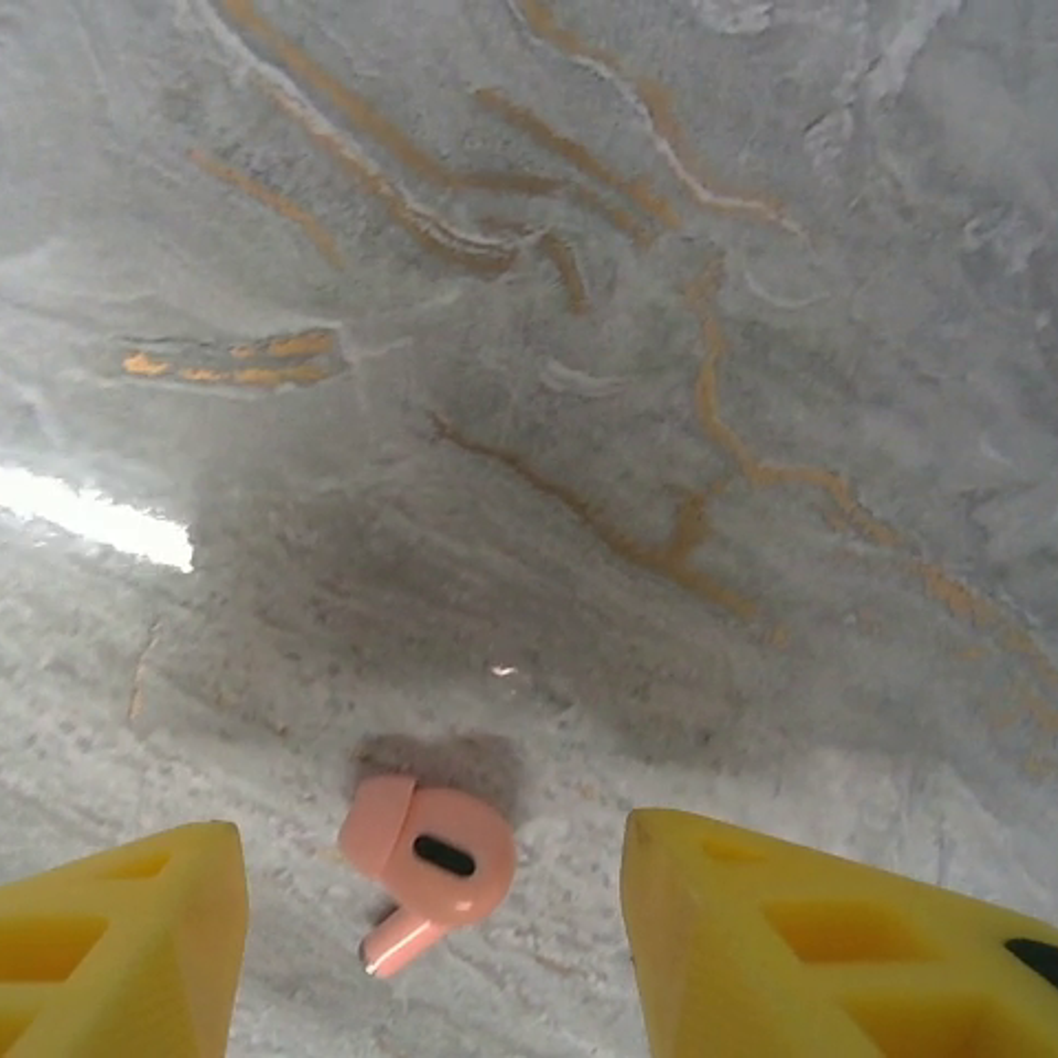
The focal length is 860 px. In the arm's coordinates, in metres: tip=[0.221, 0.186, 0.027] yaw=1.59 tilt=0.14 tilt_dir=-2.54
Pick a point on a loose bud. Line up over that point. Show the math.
Loose bud: at (426, 860)
Spot straight below the gripper: (441, 774)
Error right in the image ≈ -0.002 m
Error up in the image ≈ -0.010 m
Image right, in the arm's axes = (cos(yaw), sin(yaw)) = (cos(1.59), sin(1.59)) = (-0.019, 1.000)
Image up, in the arm's axes = (-sin(yaw), cos(yaw)) = (-1.000, -0.019)
Move = error right × image right + error up × image up = -0.002 × (-0.019, 1.000) + (-0.010) × (-1.000, -0.019) = (0.010, -0.002) m
Goal = tip + move = (0.221, 0.186) + (0.010, -0.002) = (0.231, 0.184) m
Distance to move = √(0.010² + (-0.002)²) = 0.010 m
Lined up before moving (within 0.02 m)? 0.010 < 0.02, so yes
